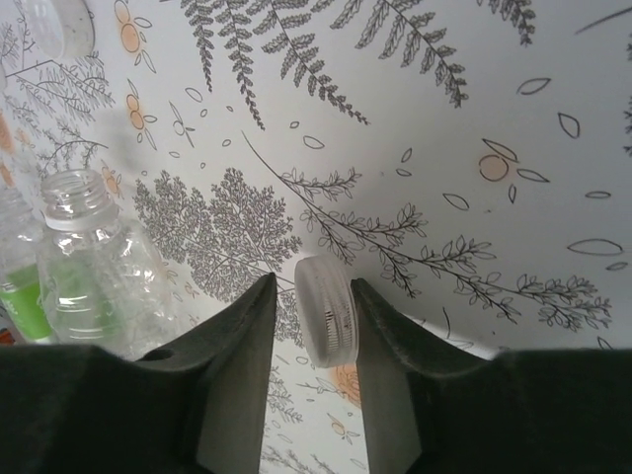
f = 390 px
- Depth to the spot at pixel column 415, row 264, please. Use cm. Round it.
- 13 cm
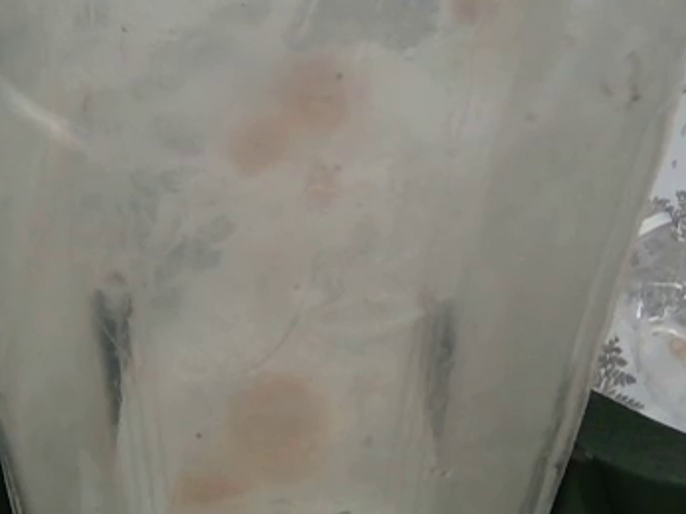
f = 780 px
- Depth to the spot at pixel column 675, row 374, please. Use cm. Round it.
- 37 cm
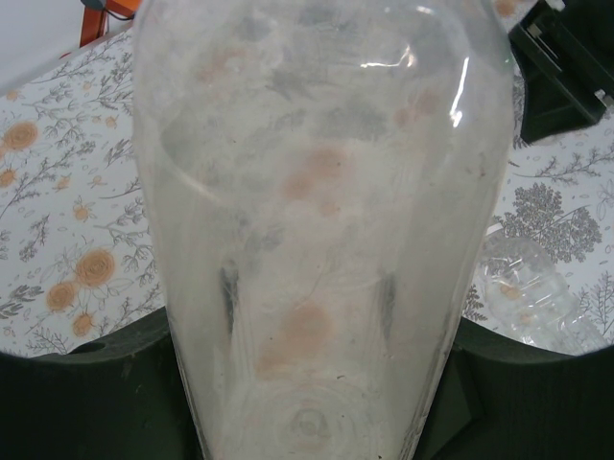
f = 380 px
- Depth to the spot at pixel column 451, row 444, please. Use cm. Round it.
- 7 cm
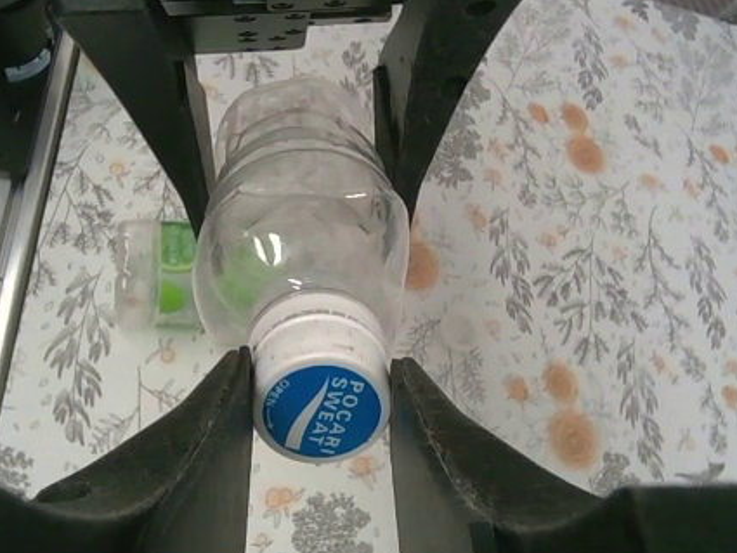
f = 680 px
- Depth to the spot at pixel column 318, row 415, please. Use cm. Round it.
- 14 cm
